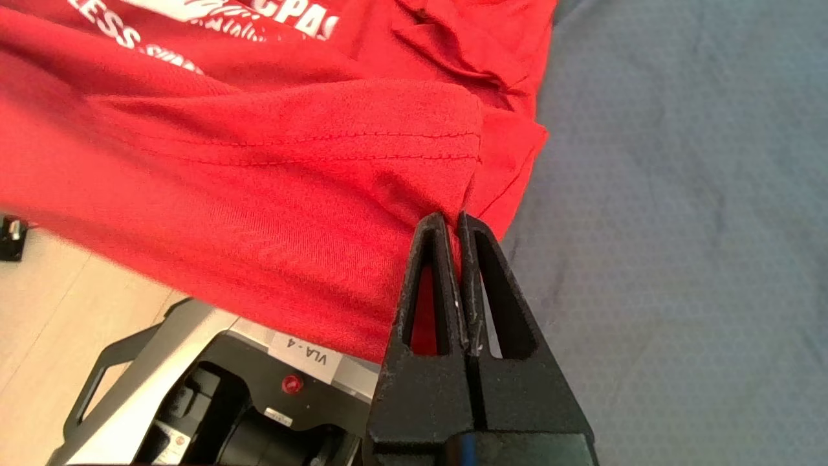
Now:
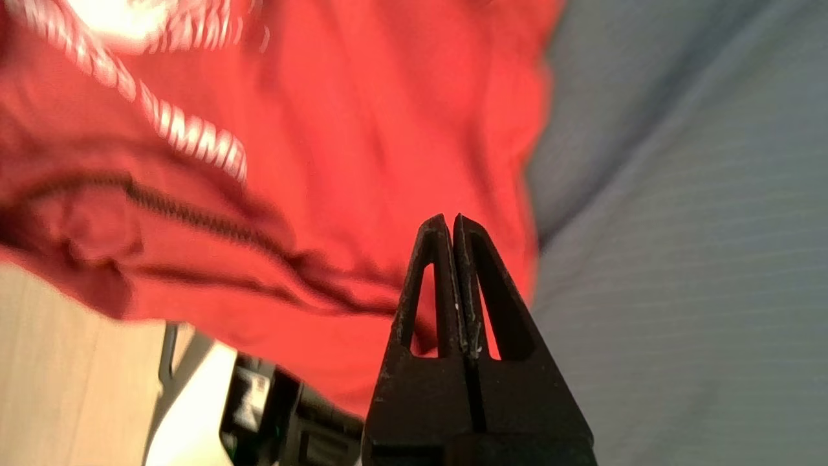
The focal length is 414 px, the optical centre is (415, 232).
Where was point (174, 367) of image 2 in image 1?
[87, 414]
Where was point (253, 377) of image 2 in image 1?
[174, 432]
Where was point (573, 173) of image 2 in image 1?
hidden
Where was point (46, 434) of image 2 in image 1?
out of view
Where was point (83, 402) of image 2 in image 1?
out of view
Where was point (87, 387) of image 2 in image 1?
out of view
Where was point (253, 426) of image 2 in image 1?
out of view
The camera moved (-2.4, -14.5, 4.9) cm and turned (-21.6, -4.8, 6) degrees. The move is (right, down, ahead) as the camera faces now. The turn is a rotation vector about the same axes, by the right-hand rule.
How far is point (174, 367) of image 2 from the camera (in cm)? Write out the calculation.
Same point in image 1: (87, 414)
Lens distortion: small
With the camera's turn undone = (87, 414) rotated by (21.6, 4.8, -6) degrees = (177, 269)
Parallax in y = 269 - 367 = -98 px
Pixels from centre = 269 - 232 = 37 px
Depth = (focal length * move down - pixels from centre * move ahead) / parallax = (414 * (-14.5) - 37 * 4.9) / (-98) = (-6003 - 181.3) / (-98) = -6184.3 / (-98) = 63.1 cm
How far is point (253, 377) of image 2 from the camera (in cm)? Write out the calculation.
Same point in image 1: (174, 432)
Lens distortion: small
With the camera's turn undone = (174, 432) rotated by (21.6, 4.8, -6) degrees = (252, 277)
Parallax in y = 277 - 377 = -100 px
Pixels from centre = 277 - 232 = 45 px
Depth = (focal length * move down - pixels from centre * move ahead) / parallax = (414 * (-14.5) - 45 * 4.9) / (-100) = (-6003 - 220.5) / (-100) = -6223.5 / (-100) = 62.2 cm
